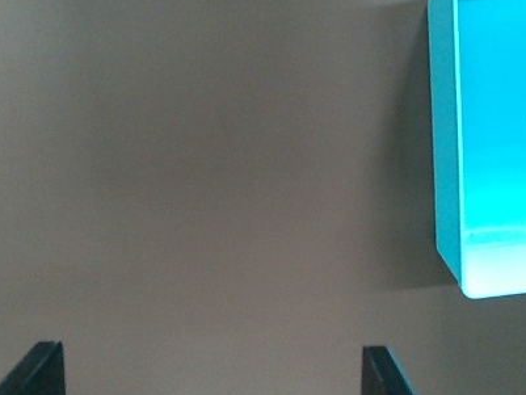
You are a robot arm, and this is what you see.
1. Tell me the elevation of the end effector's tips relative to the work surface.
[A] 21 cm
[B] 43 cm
[B] 43 cm
